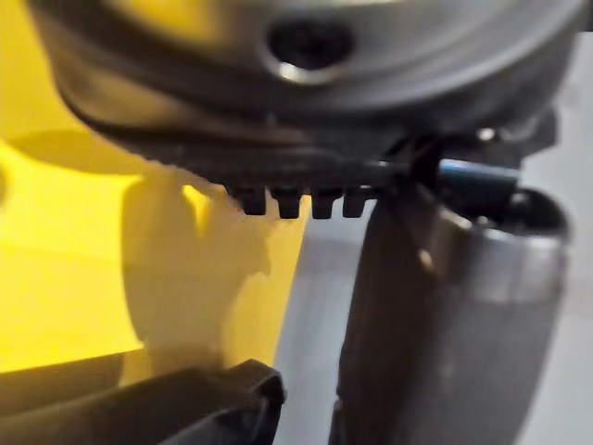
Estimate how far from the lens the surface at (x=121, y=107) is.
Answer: 49 mm.
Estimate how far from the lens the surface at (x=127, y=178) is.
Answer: 113 mm.
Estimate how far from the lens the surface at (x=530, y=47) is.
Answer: 38 mm.
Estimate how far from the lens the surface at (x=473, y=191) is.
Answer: 54 mm.
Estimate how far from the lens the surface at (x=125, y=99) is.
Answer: 47 mm.
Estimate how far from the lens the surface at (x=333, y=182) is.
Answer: 66 mm.
